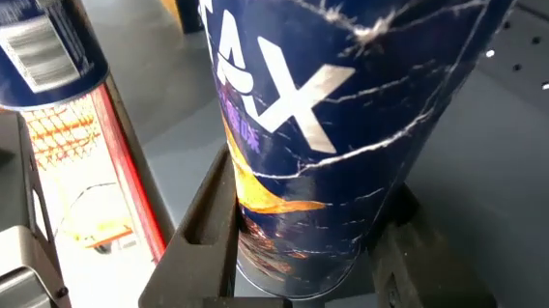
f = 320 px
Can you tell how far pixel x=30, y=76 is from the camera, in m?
0.178m.
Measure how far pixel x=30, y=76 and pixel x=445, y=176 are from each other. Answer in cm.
26.7cm.
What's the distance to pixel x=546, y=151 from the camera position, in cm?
23.5cm.
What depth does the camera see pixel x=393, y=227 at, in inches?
3.4in.
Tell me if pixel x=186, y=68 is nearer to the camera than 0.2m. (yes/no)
No.
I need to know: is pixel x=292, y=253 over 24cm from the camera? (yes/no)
No.
